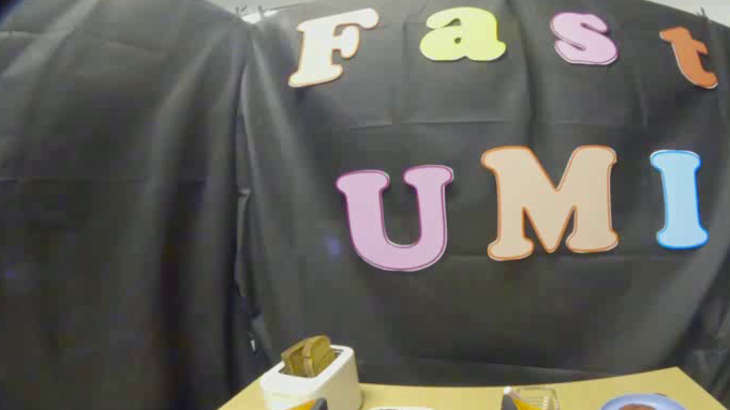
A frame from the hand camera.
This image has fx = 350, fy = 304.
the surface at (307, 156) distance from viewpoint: 38.6 in
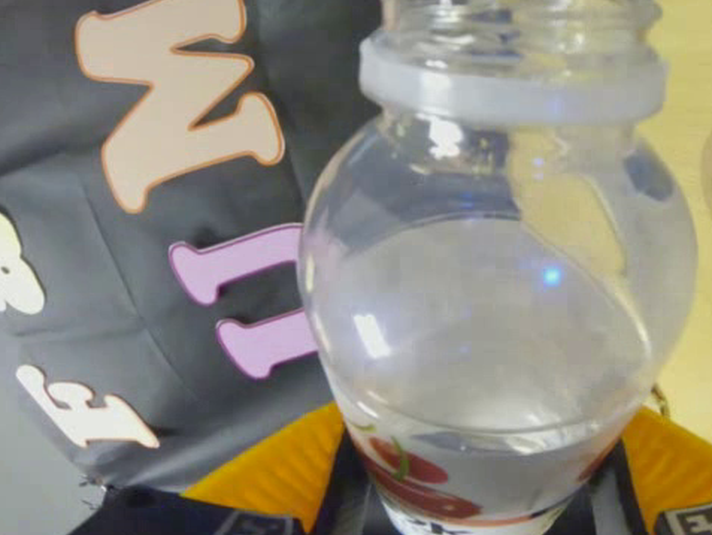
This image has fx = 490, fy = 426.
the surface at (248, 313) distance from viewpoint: 33.3 in
